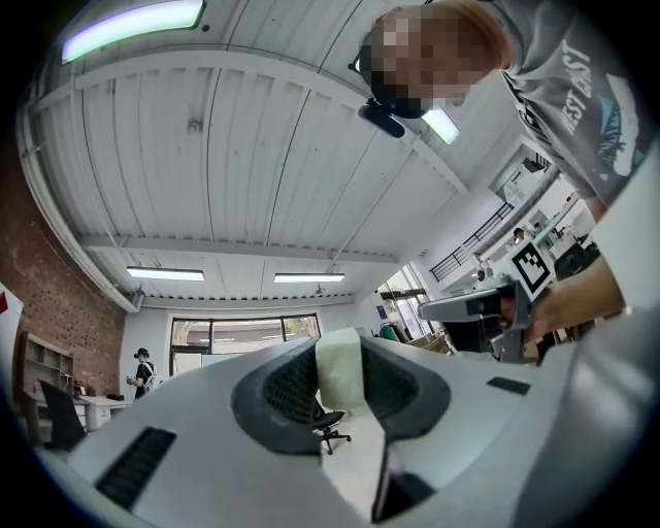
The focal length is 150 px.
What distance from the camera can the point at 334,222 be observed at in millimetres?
2154

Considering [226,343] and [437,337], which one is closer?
[226,343]

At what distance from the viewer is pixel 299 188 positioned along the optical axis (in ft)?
5.244

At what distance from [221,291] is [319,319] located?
246.6 centimetres

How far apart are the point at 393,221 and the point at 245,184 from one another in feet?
7.147

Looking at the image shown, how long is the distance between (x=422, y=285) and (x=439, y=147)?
7275 mm

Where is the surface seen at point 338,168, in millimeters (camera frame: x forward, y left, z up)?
(1523, -49, 1011)

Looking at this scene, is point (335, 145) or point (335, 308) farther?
point (335, 308)

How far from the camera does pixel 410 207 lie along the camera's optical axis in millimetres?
2296

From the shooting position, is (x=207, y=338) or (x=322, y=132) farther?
(x=207, y=338)

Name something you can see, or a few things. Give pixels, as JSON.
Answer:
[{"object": "food", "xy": [339, 370]}]

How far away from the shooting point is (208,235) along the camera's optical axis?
5.531ft

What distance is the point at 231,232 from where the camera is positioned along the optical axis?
5.824 ft

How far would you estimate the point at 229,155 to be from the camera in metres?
1.089

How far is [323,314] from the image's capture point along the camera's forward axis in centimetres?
413.8

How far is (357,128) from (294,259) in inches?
70.77

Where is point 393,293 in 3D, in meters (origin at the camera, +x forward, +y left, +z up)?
(6.183, -2.461, -1.284)

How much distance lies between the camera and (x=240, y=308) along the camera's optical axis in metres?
3.108
